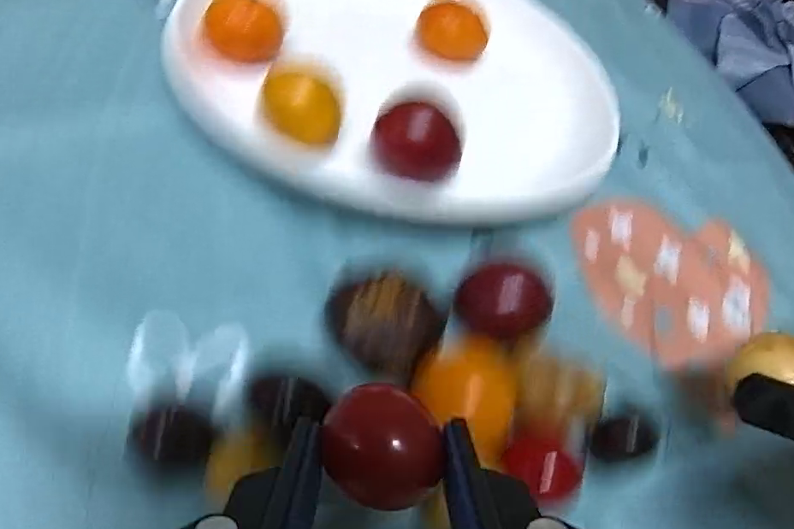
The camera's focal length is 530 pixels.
(1) Which horizontal direction in the frame leads the dark red fruit at (x=414, y=143) to the white plate at (x=538, y=116)?
Solution: right
(2) If the fingers spread to 6.2 cm, is the dark red fruit at (x=414, y=143) too wide for them? Reply YES or NO.
Solution: NO
